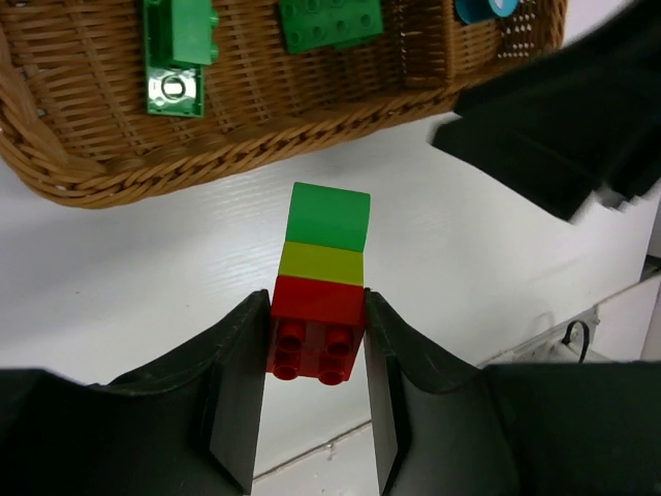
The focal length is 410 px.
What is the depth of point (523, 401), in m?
0.034
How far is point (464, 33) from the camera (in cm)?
34.6
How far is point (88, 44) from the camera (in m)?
0.220
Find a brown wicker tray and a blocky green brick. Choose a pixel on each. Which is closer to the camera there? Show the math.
Brown wicker tray: pixel (81, 142), depth ≈ 23.0 cm
Blocky green brick: pixel (313, 23), depth ≈ 25.6 cm
Compare the depths: 23.0 < 25.6
Closer to the camera: brown wicker tray
